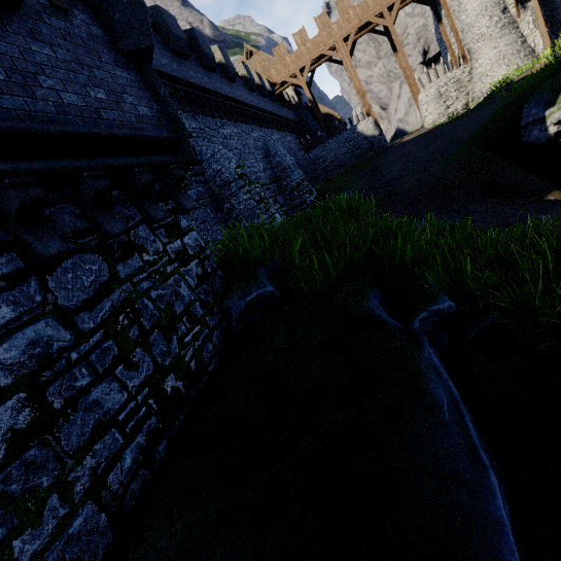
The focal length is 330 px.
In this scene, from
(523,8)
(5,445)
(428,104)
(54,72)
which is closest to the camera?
(5,445)

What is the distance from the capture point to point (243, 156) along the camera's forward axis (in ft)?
61.3

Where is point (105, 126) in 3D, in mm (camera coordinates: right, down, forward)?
(-2472, -2192, 4642)

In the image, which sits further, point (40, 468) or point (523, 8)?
point (523, 8)

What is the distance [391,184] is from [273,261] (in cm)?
1189

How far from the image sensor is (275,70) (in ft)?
94.4

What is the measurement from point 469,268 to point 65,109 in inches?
248

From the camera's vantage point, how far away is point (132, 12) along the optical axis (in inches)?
225

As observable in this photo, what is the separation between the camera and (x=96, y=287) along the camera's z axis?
162 inches

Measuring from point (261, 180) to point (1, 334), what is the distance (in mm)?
18122

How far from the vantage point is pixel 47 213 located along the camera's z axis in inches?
155

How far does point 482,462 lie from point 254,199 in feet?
41.4

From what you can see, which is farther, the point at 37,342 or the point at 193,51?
the point at 193,51

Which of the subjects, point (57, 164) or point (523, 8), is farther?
point (523, 8)

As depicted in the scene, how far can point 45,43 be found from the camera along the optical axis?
167 inches

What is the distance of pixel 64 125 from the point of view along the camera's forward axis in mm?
4006

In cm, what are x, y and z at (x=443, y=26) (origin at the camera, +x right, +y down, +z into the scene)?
(1364, -2130, 2688)

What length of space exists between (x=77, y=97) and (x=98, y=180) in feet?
3.89

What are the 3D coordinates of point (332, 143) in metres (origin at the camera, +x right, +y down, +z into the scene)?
(4.75, -12.32, 29.21)

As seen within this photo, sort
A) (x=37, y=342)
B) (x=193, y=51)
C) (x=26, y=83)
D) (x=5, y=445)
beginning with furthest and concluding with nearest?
(x=193, y=51), (x=26, y=83), (x=37, y=342), (x=5, y=445)

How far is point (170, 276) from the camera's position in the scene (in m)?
5.36

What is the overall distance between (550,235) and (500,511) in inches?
157

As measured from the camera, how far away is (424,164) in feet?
53.3
